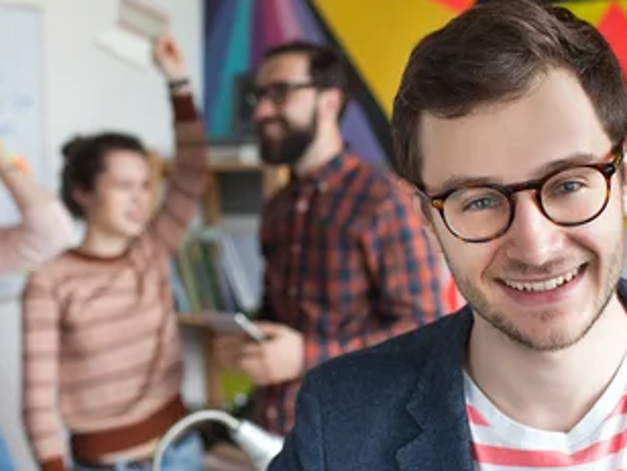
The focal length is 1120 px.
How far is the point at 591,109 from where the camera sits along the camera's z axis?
116 cm

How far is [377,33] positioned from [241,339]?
1.18 m

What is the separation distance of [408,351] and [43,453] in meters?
1.75

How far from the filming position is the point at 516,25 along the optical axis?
1.16 m

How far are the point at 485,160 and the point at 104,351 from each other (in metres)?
2.00

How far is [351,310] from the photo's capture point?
286 centimetres

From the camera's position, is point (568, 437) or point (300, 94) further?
point (300, 94)

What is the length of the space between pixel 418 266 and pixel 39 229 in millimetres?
1117

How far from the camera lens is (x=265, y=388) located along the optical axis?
299cm

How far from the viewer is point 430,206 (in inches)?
47.5

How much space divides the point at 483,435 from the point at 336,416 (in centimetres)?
17

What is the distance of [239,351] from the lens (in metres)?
2.92

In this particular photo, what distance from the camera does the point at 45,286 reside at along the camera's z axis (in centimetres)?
290

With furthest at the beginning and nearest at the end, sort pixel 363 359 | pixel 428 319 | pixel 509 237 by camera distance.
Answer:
pixel 428 319 → pixel 363 359 → pixel 509 237

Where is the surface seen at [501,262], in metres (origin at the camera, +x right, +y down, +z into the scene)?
(0.19, 0.03, 1.16)

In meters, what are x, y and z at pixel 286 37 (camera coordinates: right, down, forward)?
(-0.10, -0.69, 3.85)

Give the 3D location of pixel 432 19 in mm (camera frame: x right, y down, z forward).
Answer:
(366, -662, 3403)

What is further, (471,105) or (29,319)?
(29,319)

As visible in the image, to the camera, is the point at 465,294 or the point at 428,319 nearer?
the point at 465,294

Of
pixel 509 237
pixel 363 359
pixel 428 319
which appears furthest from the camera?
pixel 428 319

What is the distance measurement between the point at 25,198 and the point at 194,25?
1.18 m

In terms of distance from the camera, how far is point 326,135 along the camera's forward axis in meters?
2.96

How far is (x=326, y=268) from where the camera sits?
2.87m
